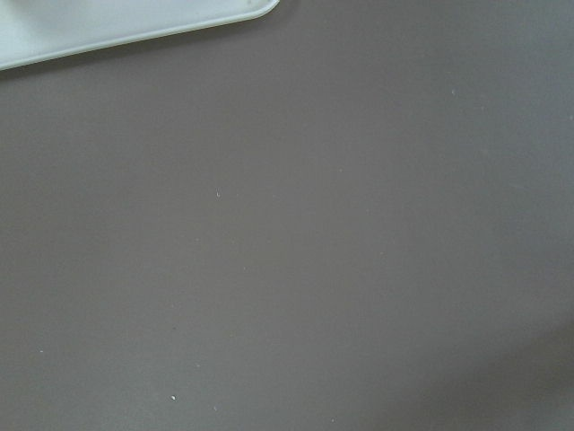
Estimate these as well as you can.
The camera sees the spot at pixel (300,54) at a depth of 13.6in.
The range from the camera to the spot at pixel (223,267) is 14.1in.
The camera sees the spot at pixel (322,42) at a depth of 13.5in.
